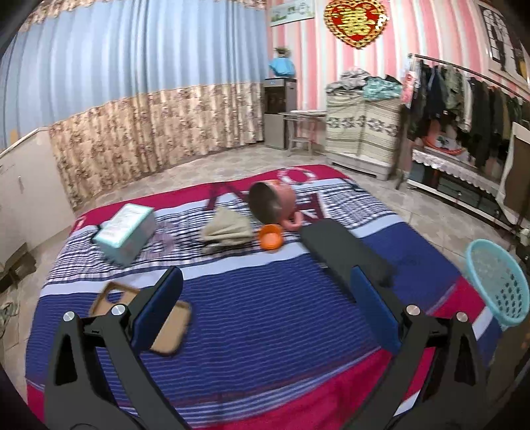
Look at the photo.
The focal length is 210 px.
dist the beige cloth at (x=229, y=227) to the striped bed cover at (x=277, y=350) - 19.3 cm
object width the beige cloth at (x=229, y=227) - 7.9 cm
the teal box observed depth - 25.8 cm
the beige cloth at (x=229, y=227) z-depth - 31.2 cm
